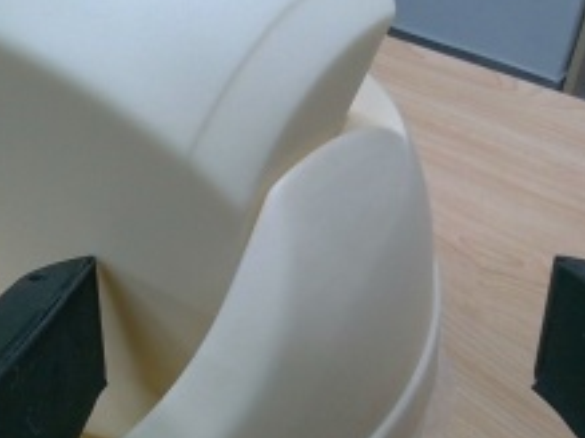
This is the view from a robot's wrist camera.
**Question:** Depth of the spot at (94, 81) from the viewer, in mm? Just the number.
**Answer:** 95

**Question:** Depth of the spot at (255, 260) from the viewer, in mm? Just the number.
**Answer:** 78

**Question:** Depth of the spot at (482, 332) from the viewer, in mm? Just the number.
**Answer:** 285

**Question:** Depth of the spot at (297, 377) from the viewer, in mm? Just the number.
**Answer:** 81

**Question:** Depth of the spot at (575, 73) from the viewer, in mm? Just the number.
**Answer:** 1483

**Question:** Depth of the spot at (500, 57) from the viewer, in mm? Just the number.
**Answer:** 1575

